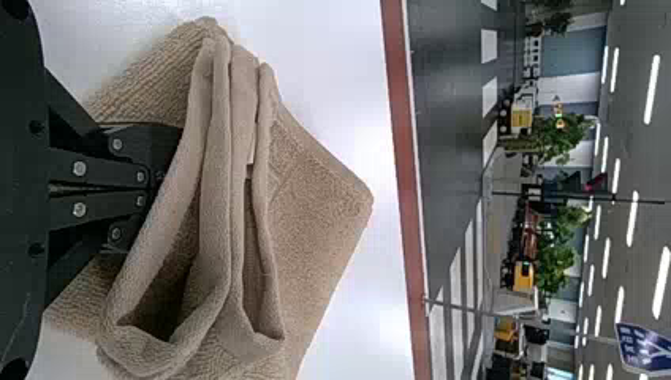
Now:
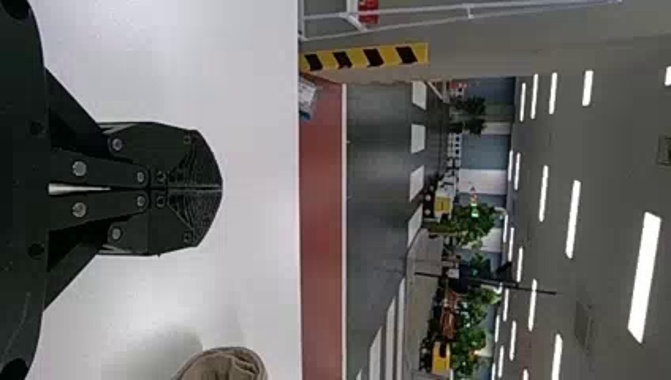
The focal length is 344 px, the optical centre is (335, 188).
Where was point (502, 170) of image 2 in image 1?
[593, 72]
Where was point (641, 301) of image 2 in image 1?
out of view
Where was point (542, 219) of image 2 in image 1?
[647, 121]
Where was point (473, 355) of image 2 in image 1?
[560, 273]
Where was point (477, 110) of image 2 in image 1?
[560, 2]
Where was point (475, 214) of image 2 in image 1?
[560, 125]
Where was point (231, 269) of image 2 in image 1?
[323, 109]
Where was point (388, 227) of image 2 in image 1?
[460, 148]
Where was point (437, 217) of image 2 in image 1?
[515, 133]
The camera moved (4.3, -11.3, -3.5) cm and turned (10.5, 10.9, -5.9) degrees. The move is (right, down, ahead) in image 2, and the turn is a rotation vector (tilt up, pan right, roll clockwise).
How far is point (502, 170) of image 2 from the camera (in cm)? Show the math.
In image 1: (593, 72)
Lens distortion: small
Corrected for the turn = (593, 72) rotated by (-10.5, -10.9, 5.9) degrees = (502, 167)
Disparity in y = 167 − 170 = -3 px, too small to triangulate
Depth ≈ 1313.3 cm
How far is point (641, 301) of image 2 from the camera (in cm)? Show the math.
In image 1: out of view, so can't triangulate
Depth ≈ 329.6 cm
